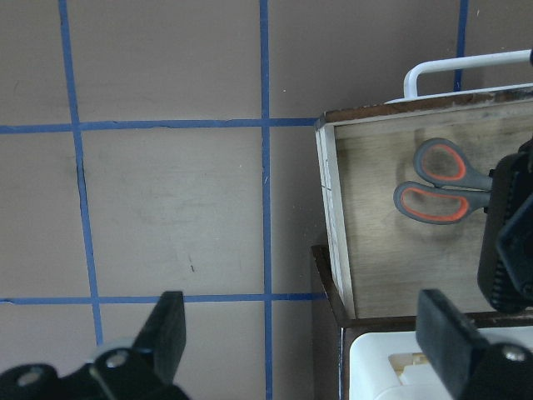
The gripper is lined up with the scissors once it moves 6.7 in to the right and 0.5 in up.
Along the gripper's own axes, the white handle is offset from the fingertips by 7.6 in to the right, 4.8 in up and 8.6 in forward.
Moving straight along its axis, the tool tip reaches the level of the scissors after 9.2 in.
